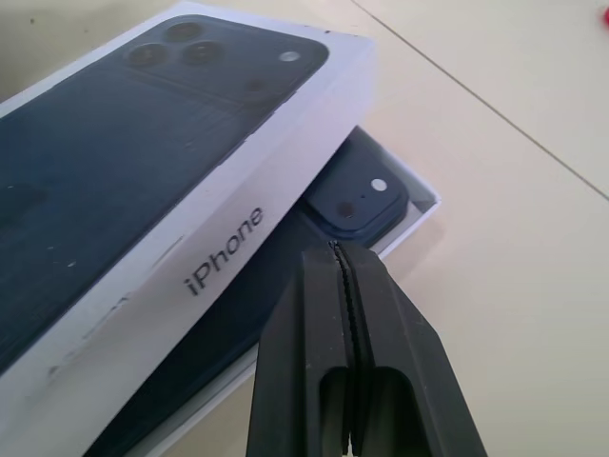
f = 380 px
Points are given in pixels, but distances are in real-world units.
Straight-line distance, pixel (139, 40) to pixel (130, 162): 80 millimetres.
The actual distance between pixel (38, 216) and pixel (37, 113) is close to 53 millimetres.
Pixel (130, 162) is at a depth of 103 millimetres.
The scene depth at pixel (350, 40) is 136 millimetres.
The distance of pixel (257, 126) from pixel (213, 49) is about 53 millimetres.
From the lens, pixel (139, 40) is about 153 millimetres away.
